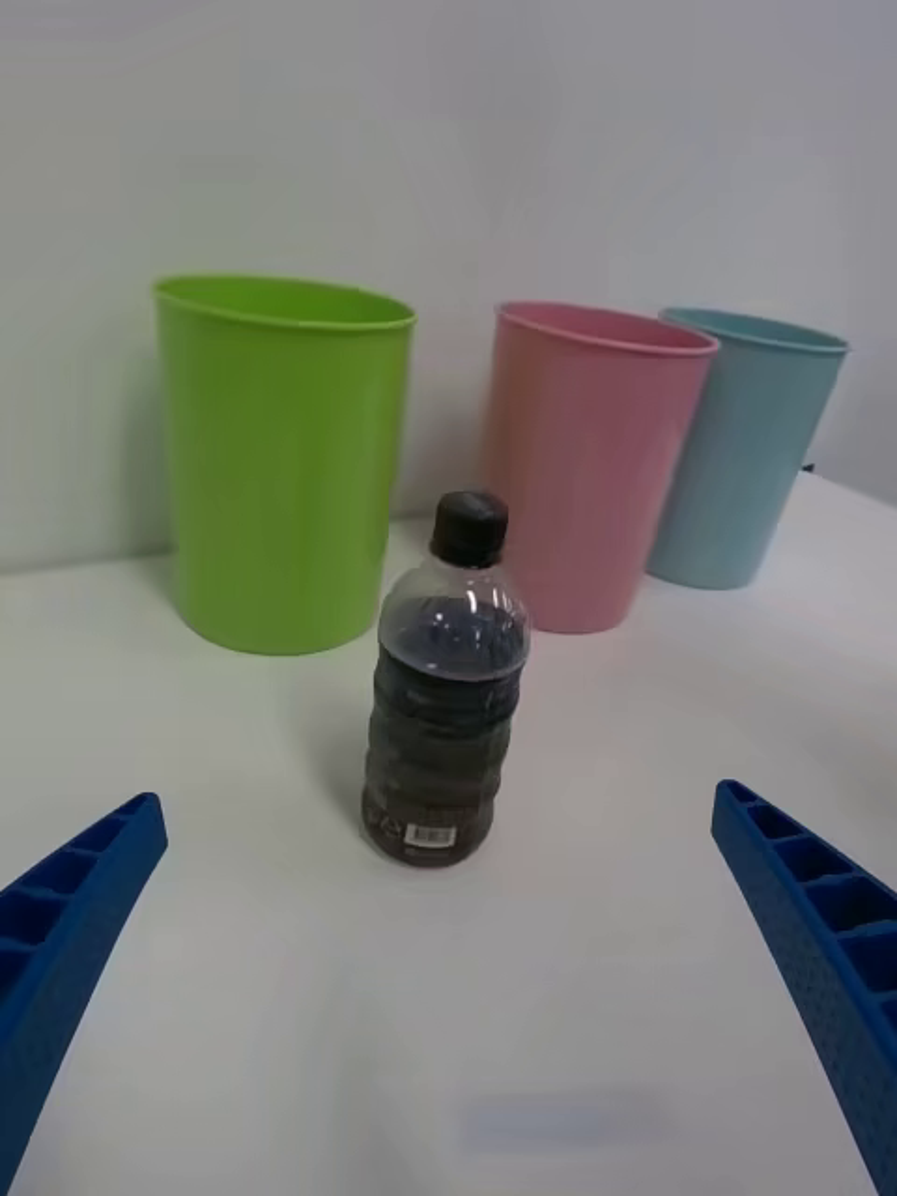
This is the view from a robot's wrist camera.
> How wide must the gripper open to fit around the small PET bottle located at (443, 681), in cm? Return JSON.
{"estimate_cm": 6.5}
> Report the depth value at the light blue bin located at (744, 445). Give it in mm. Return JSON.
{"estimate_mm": 606}
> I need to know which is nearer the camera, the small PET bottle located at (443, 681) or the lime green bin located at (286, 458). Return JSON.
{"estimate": "small PET bottle"}
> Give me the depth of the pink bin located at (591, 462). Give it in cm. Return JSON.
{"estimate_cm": 50.6}
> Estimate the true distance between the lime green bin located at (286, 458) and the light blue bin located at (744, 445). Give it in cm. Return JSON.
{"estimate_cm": 38.5}
